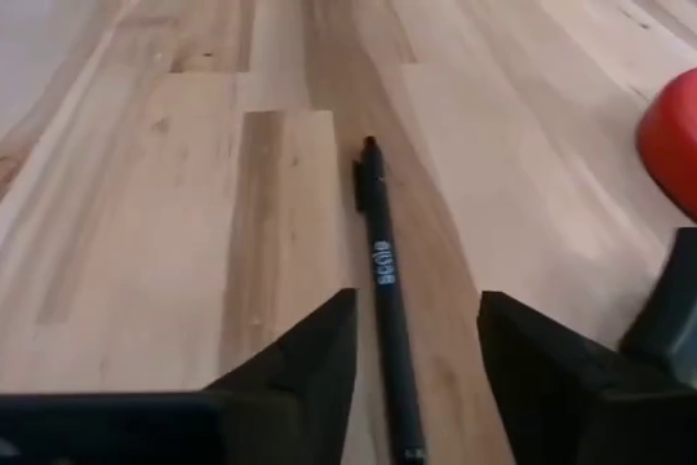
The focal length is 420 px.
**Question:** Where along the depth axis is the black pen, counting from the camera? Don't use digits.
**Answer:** eighteen centimetres

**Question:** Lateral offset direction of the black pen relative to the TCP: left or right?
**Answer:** left

